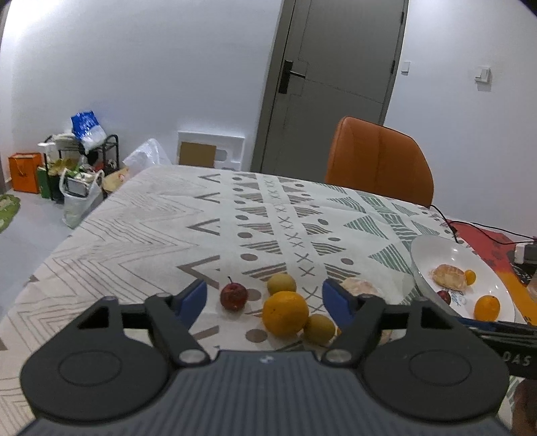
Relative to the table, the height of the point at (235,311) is 0 mm.
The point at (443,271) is 16 mm above the table.
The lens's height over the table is 175 mm.
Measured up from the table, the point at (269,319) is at 18 mm.
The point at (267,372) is 117 mm above the table.
